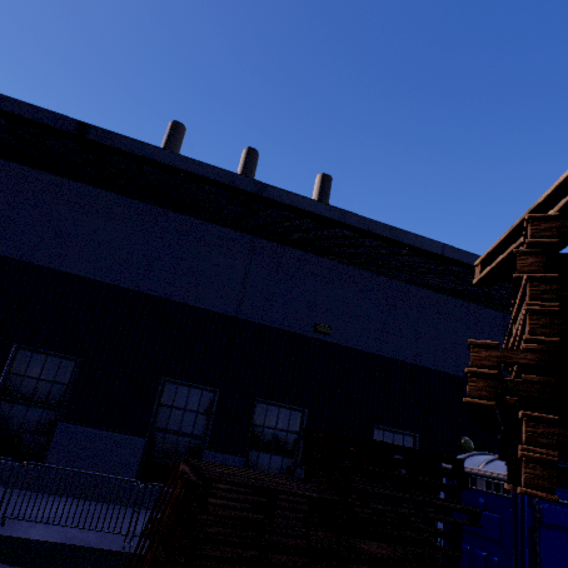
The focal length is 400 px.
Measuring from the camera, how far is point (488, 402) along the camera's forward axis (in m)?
2.52

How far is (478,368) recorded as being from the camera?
2.63 m

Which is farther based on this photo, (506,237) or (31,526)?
(31,526)

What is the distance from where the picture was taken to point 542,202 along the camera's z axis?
297cm

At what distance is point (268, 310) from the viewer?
11.3 metres

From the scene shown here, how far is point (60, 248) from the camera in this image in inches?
392

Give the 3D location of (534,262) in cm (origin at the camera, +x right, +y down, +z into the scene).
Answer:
(164, -14, 276)

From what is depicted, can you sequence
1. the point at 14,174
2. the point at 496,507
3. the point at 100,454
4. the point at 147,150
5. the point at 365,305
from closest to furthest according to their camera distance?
1. the point at 147,150
2. the point at 496,507
3. the point at 100,454
4. the point at 14,174
5. the point at 365,305

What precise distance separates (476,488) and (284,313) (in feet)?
20.7

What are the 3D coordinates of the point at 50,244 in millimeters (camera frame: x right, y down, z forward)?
(-5974, -1002, 9889)

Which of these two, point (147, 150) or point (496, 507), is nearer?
point (147, 150)

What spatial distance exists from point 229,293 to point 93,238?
389 centimetres

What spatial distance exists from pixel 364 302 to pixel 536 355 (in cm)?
997

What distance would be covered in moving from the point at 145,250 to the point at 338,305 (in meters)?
5.77

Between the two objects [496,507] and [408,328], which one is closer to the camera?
[496,507]

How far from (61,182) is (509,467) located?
1133 centimetres

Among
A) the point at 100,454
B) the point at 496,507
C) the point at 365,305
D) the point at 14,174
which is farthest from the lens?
the point at 365,305

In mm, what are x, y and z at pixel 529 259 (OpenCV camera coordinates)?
(1624, -158, 2778)

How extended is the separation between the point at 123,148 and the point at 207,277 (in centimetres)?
643

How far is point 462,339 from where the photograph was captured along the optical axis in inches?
521

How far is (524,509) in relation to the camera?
5692 mm

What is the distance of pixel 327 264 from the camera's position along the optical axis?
12.4 meters

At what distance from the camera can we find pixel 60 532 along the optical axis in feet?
20.8
